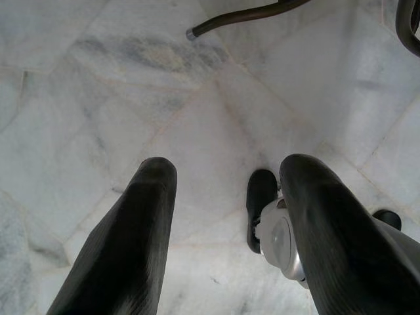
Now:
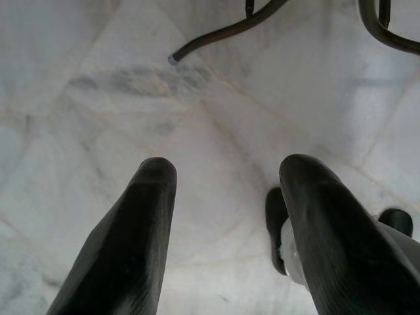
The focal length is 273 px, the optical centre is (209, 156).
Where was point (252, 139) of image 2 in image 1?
[261, 127]
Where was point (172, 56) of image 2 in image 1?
[190, 30]
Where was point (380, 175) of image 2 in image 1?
[379, 177]
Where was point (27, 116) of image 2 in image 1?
[26, 73]
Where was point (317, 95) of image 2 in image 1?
[331, 92]
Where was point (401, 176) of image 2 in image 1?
[398, 181]
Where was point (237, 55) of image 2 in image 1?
[257, 40]
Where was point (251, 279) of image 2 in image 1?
[243, 263]
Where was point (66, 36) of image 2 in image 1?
out of view
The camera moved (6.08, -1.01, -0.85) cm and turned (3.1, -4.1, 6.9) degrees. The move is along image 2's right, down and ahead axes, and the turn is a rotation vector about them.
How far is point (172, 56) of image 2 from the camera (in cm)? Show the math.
Same point in image 1: (190, 30)
Lens distortion: small
Without the rotation = (190, 30) rotated by (-3.1, 4.1, -6.9) degrees = (196, 50)
Disparity in x = 196 − 172 = 24 px
Pixels from centre = 196 − 209 = -13 px
Depth = (focal length × move right − pixels from centre × move ahead) / disparity = (273 × 6.08 − (-13) × (-0.85)) / 24 = (1659.84 − 11.05) / 24 = 1648.79 / 24 = 68.7 cm
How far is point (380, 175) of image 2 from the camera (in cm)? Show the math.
Same point in image 1: (379, 177)
Lens distortion: small
Without the rotation = (379, 177) rotated by (-3.1, 4.1, -6.9) degrees = (410, 170)
Disparity in x = 410 − 380 = 30 px
Pixels from centre = 410 − 209 = 201 px
Depth = (focal length × move right − pixels from centre × move ahead) / disparity = (273 × 6.08 − 201 × (-0.85)) / 30 = (1659.84 − (-170.85)) / 30 = 1830.69 / 30 = 61.0 cm
